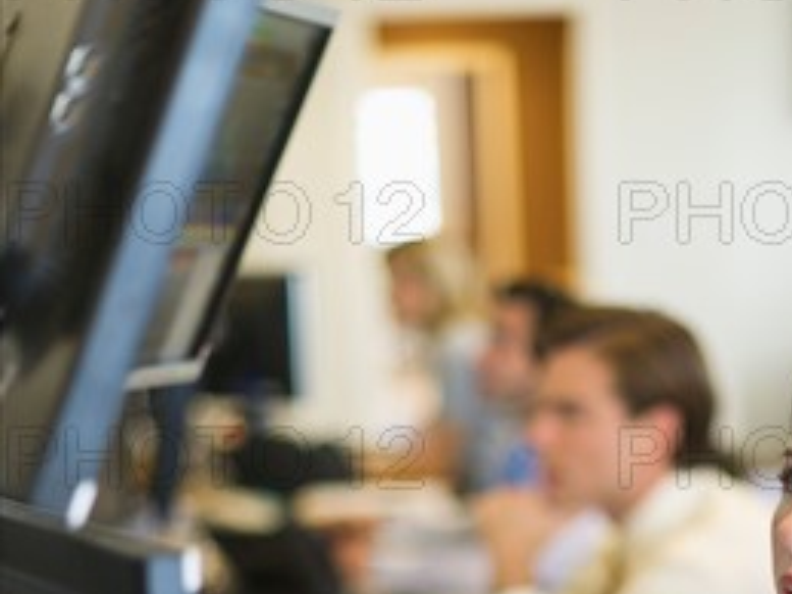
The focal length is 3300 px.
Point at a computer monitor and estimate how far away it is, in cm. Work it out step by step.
Position in the image: (233, 191)
Endpoints: (163, 384), (304, 1)
Apparent size = √((304 - 163)² + (384 - 1)²) = 408 px
Actual size ≈ 37.0 cm
Depth = focal length · actual size / apparent size = 3300 · 37.0 / 408 = 299.3 cm
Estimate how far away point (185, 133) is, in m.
2.284
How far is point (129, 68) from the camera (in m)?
2.329
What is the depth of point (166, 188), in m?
2.303
